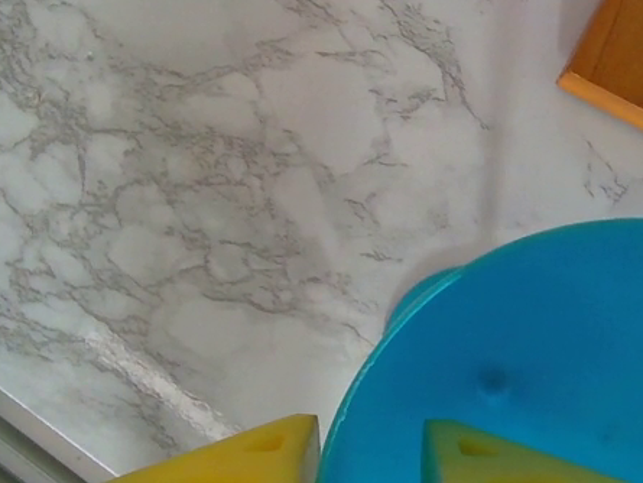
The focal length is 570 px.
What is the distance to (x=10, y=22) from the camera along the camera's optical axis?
266 mm

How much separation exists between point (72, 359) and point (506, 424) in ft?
0.677

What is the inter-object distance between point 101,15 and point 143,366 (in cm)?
15.7

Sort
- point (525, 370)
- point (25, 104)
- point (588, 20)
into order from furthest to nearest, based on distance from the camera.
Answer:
point (25, 104)
point (588, 20)
point (525, 370)

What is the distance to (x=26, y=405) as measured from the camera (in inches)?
10.03

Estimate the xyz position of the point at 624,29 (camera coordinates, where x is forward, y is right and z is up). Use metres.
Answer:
(0.210, 0.118, 0.083)

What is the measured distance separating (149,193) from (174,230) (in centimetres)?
2.0

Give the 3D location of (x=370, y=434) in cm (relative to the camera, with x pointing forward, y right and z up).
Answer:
(9.6, 0.8, -3.2)

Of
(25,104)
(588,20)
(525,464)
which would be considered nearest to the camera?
(525,464)

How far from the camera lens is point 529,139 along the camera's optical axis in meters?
0.232

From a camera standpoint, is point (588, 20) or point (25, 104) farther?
point (25, 104)

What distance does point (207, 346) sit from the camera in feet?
0.804

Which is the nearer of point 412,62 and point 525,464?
point 525,464

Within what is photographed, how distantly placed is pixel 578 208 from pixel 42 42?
0.810 feet

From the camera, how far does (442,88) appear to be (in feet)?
0.781

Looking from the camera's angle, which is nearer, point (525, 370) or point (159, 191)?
point (525, 370)

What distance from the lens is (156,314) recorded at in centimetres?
24.9

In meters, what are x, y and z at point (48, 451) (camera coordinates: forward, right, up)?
(0.259, -0.118, -0.092)

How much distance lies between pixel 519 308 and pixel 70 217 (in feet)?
0.711

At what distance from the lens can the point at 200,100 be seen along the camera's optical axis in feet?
0.827

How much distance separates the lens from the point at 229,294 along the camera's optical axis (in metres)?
0.245

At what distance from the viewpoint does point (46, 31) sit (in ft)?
0.865

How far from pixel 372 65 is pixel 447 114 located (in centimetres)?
3.9
